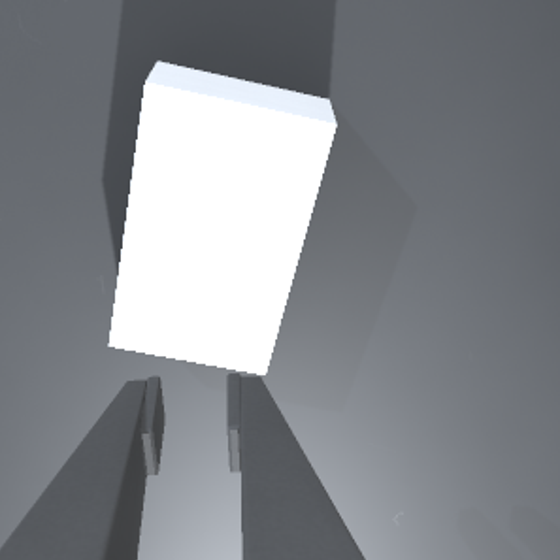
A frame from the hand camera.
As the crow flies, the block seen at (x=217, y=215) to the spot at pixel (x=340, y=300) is 5.4 cm.
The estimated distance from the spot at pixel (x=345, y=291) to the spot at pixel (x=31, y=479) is 13.0 cm.
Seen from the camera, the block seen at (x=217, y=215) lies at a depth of 16.8 cm.
